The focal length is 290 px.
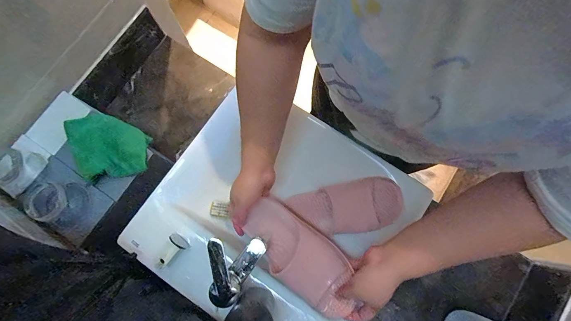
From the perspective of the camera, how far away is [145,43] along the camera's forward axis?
75.7 cm

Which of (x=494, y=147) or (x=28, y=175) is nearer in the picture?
(x=494, y=147)

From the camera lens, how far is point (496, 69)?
20.4 centimetres

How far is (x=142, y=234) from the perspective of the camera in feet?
1.807

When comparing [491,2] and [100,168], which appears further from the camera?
[100,168]

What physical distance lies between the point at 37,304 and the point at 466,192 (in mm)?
692

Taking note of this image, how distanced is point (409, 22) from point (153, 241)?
1.821ft

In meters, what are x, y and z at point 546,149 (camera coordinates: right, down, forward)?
(0.203, -0.008, 0.229)

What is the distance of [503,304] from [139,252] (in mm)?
752

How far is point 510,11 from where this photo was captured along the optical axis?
181 mm

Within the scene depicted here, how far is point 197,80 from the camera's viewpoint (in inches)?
30.46

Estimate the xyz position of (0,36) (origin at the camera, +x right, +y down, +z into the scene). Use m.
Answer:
(-0.509, -0.222, 0.503)

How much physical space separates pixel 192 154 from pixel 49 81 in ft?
1.122

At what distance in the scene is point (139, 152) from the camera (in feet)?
1.943

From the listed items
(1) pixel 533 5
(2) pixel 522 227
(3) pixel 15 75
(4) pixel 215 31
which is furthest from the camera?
(4) pixel 215 31

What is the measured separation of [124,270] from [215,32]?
1563 mm

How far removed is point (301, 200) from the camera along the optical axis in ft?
1.957

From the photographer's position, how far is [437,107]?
0.818 feet

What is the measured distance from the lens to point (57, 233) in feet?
1.668

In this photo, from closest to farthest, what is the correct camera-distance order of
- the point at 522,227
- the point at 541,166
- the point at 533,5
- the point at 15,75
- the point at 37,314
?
the point at 533,5
the point at 541,166
the point at 522,227
the point at 37,314
the point at 15,75

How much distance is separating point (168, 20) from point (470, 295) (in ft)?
3.338

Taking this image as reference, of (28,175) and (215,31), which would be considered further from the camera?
(215,31)

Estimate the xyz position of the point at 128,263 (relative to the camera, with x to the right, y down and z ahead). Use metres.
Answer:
(-0.313, 0.203, 0.554)
